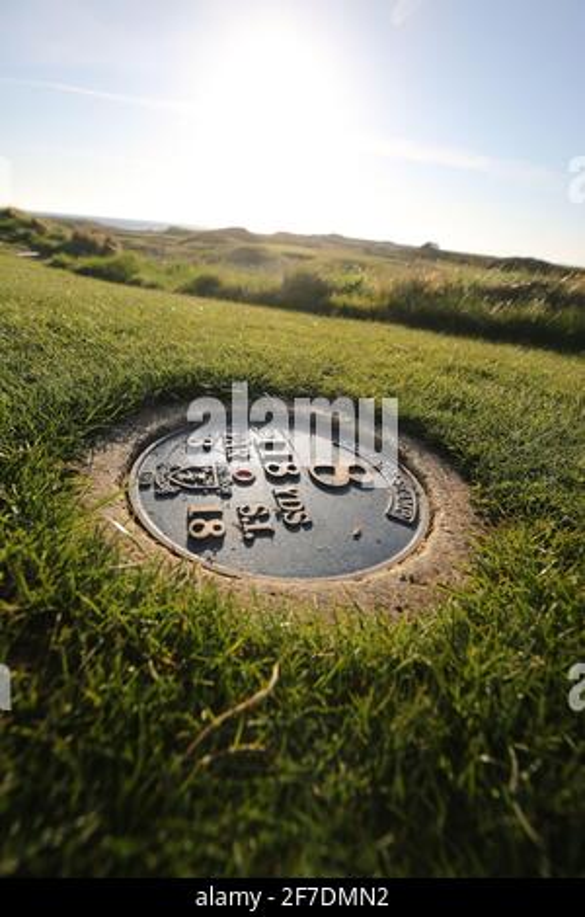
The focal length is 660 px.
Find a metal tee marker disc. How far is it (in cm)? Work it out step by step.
Location: (277, 506)
Endpoints: (129, 486), (426, 525)
Apparent size = √((426 - 129)² + (525 - 486)²) = 300 px
Physical size ≈ 29.5 cm
Distance from the camera = focal length · physical size / apparent size = 660 · 29.5 / 300 = 64.9 cm
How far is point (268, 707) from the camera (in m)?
0.47
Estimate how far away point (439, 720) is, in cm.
45.4
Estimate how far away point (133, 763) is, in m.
0.41
